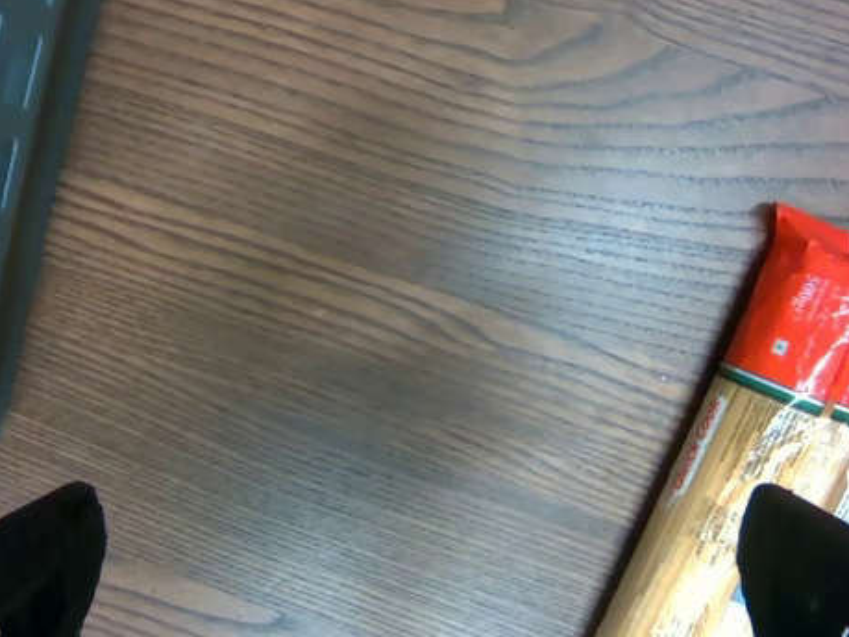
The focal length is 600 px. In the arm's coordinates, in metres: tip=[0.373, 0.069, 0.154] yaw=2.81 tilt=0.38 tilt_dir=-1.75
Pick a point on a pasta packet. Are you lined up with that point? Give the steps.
Pasta packet: pixel (827, 432)
Spot straight below the gripper: (434, 355)
Error right in the picture ≈ 0.146 m
Error up in the picture ≈ -0.021 m
Picture right, in the arm's axes = (cos(yaw), sin(yaw)) = (cos(2.81), sin(2.81)) = (-0.946, 0.326)
Picture up, in the arm's axes = (-sin(yaw), cos(yaw)) = (-0.326, -0.946)
Move = error right * picture right + error up * picture up = 0.146 * (-0.946, 0.326) + (-0.021) * (-0.326, -0.946) = (-0.131, 0.067) m
Target = tip + move = (0.373, 0.069) + (-0.131, 0.067) = (0.242, 0.136) m
Distance to move = sqrt((-0.131)^2 + 0.067^2) = 0.147 m
Lined up (within 0.02 m)? 0.147 >= 0.02, so no
